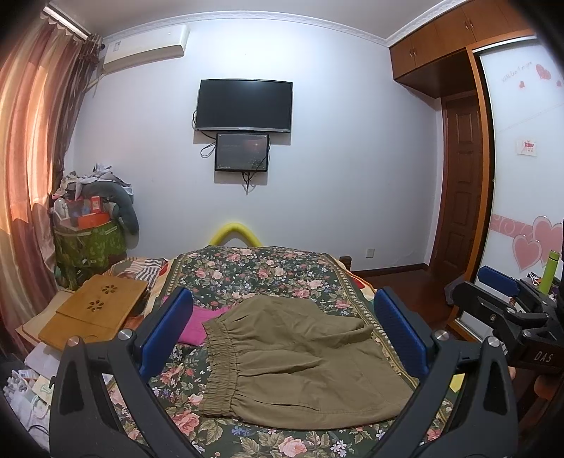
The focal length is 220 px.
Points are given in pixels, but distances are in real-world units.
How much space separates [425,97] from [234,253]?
2570 millimetres

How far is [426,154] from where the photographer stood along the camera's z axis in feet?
6.209

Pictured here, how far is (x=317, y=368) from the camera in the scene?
0.342 m

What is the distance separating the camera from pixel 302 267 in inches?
35.54

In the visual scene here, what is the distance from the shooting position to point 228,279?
852 mm

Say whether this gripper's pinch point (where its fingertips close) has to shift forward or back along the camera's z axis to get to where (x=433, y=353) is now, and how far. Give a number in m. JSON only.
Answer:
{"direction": "back", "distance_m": 0.073}

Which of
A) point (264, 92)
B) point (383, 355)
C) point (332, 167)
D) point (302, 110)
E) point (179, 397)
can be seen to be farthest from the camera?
point (332, 167)

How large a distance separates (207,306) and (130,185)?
4.652 ft

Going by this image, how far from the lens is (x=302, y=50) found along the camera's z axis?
144.4 cm

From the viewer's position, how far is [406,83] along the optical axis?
5.341 feet

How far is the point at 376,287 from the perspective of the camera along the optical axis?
186.7cm

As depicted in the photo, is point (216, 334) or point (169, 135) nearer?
point (216, 334)

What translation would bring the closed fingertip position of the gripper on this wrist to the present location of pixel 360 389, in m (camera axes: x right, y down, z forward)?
(0.139, 0.254, 0.158)

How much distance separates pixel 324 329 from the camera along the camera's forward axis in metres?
0.500

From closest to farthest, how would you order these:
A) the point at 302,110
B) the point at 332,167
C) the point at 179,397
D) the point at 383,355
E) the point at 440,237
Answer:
the point at 179,397
the point at 383,355
the point at 302,110
the point at 332,167
the point at 440,237

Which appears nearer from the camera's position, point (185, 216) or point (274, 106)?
point (274, 106)

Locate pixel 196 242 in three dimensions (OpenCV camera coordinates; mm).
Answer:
(-716, 129, 1694)

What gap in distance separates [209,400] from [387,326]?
1.033ft

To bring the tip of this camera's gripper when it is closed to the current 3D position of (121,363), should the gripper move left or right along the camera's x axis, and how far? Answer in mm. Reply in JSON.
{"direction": "left", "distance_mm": 56}

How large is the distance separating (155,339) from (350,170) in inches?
75.14

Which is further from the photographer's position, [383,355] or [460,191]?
[460,191]

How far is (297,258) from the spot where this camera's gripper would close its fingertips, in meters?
0.845

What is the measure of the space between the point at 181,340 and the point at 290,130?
5.020ft

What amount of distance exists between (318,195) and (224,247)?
101.4cm

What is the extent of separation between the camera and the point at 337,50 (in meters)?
1.487

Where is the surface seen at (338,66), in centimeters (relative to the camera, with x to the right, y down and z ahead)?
(50.4, -147.1, 153.2)

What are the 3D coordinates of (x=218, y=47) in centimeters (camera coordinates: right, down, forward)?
(-55.2, -154.2, 131.4)
